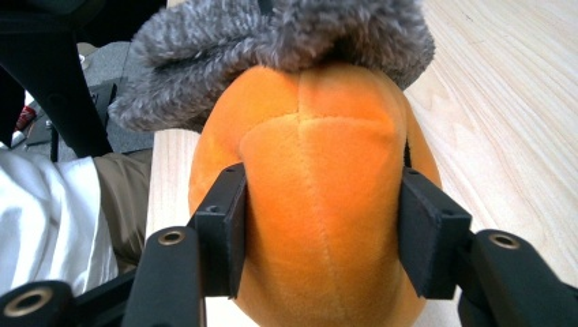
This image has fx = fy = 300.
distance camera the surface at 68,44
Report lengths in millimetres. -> roughly 357 millimetres
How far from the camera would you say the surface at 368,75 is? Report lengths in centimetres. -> roughly 9 centimetres
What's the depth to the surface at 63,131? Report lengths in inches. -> roughly 18 inches
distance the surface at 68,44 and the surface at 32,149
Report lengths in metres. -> roughly 1.11 metres
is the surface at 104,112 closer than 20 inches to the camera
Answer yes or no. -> no
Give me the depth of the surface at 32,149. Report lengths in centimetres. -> roughly 117 centimetres
